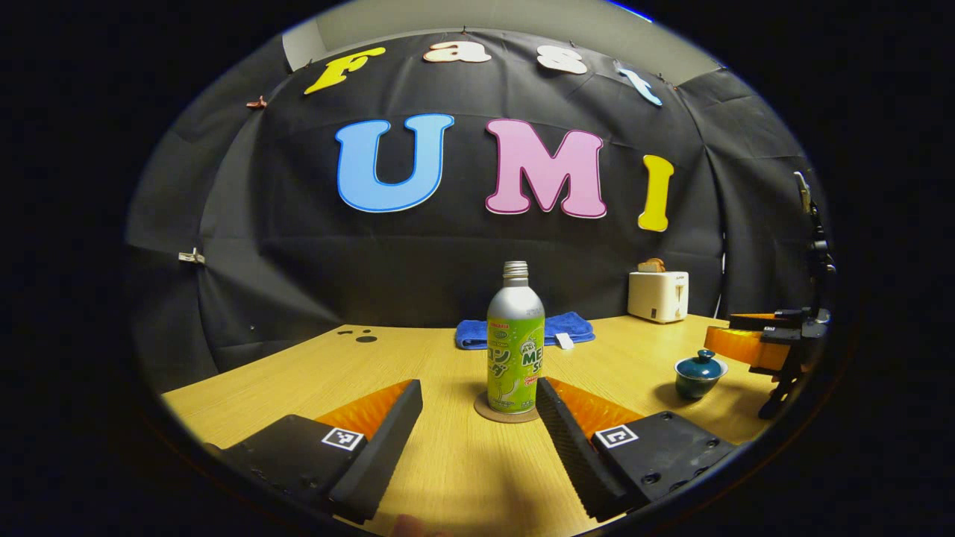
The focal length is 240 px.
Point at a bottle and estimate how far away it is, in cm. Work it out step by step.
Position in the image: (515, 310)
Endpoints: (487, 337), (543, 337)
Span in the image = 543 - 487 = 56 px
Real span ~ 5.2 cm
Depth = focal length * real span / span in the image = 240 * 5.2 / 56 = 22.3 cm
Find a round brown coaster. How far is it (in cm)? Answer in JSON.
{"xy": [505, 418], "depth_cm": 20.7}
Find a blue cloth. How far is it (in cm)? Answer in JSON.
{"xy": [568, 323], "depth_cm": 55.1}
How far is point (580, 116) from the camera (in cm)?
51.8
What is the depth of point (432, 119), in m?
0.49
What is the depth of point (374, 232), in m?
0.53
